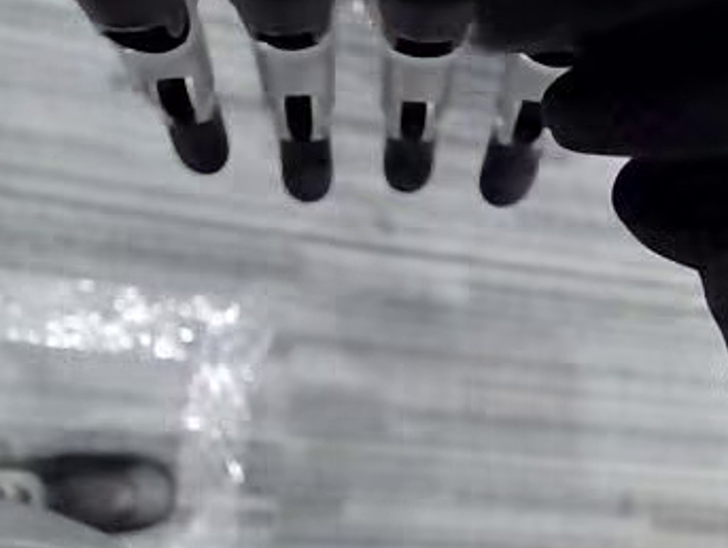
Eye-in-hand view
Query: camera to the spot at pixel x=436, y=470 distance pls
(in meters)
Result: 0.580 m
Query: Please tell me the depth of the floor near x=506, y=436 as seen from the camera. (in meters)
Result: 0.600 m
Query: Which object lies further away from the lens, the spot at pixel x=501, y=190 or the spot at pixel x=153, y=406?
Result: the spot at pixel x=153, y=406
Query: Give me the range from the camera to the spot at pixel x=149, y=415. (in meters)
Result: 0.534 m
Query: Taking 0.29 m as the threshold, is the spot at pixel x=499, y=334 beyond it from the camera? Answer yes or no.
Result: yes
